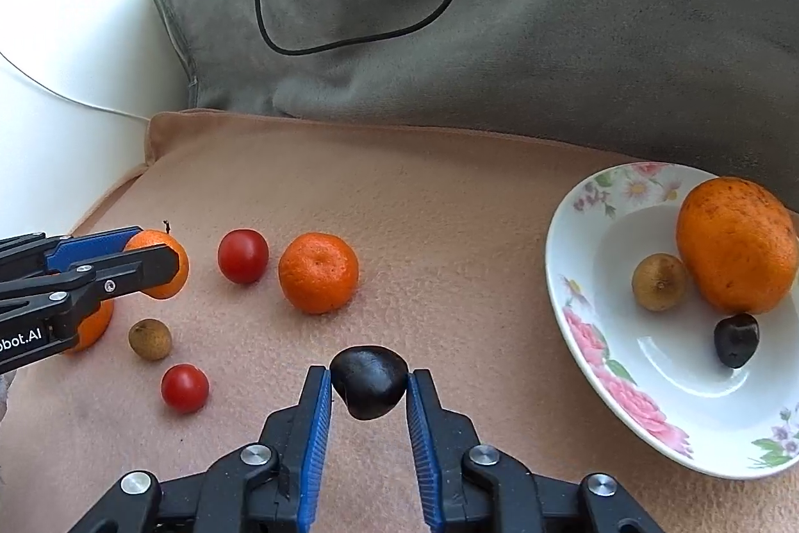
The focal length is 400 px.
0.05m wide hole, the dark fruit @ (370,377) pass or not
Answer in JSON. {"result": true}
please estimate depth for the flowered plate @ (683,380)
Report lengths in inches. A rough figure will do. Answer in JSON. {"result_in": 5}
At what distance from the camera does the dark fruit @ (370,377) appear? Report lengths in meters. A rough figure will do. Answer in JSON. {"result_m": 0.11}
